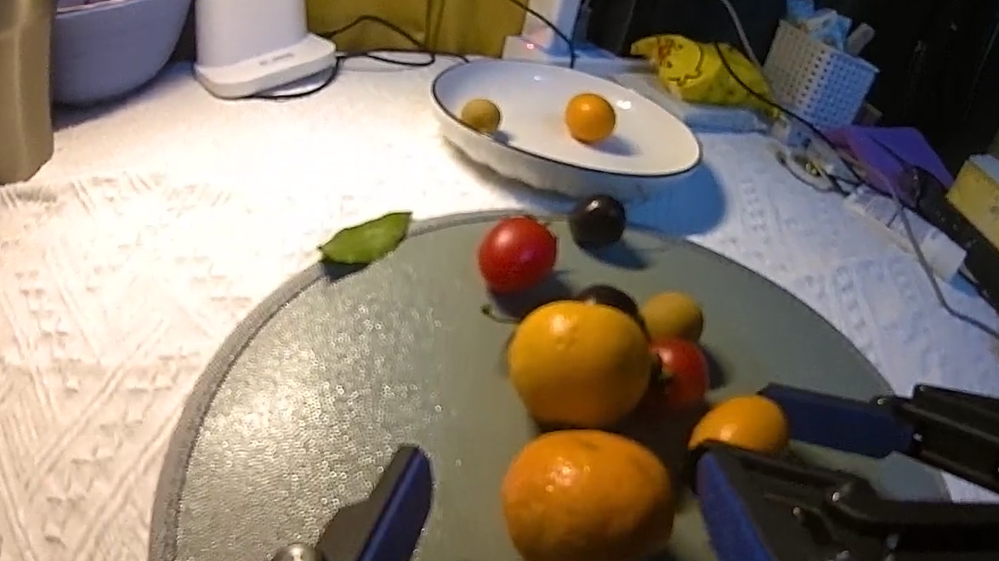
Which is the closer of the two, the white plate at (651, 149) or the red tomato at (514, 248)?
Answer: The red tomato is closest.
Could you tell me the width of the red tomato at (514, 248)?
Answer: Approximately 3.3 centimeters.
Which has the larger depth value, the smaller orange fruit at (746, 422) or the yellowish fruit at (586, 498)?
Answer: The smaller orange fruit sits farther back.
